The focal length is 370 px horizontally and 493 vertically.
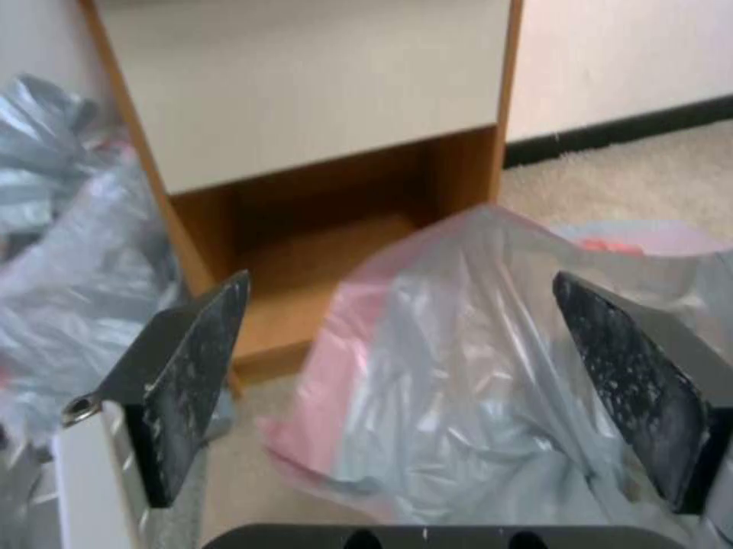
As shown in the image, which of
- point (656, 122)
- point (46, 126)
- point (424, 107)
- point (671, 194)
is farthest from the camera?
point (656, 122)

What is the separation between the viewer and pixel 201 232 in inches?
19.10

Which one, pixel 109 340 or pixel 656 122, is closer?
pixel 109 340

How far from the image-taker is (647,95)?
895 millimetres

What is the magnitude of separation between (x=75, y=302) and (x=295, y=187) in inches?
15.39

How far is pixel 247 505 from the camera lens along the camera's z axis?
48.1cm

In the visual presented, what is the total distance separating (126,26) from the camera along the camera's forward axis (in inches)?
11.85

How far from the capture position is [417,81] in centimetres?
38.1

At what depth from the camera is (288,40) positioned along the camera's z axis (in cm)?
33.5

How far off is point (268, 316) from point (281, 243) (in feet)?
0.44

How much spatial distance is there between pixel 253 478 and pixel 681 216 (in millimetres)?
894

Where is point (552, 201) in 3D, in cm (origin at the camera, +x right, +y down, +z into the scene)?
(40.9, -12.3, 82.3)

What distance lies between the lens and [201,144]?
14.43 inches

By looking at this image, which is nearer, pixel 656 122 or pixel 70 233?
pixel 70 233

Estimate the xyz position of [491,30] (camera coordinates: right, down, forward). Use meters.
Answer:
(0.122, -0.183, 0.367)

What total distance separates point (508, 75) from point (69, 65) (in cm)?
92.4

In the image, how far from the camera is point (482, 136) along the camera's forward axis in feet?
1.53

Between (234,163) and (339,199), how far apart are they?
361 millimetres

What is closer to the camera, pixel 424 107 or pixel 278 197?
pixel 424 107

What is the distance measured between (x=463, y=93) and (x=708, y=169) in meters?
0.81

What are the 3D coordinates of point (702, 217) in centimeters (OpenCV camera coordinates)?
(68.4, -8.9, 75.4)

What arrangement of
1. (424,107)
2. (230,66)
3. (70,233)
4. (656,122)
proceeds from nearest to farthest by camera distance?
(230,66) → (424,107) → (70,233) → (656,122)

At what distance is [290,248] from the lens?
2.160 feet
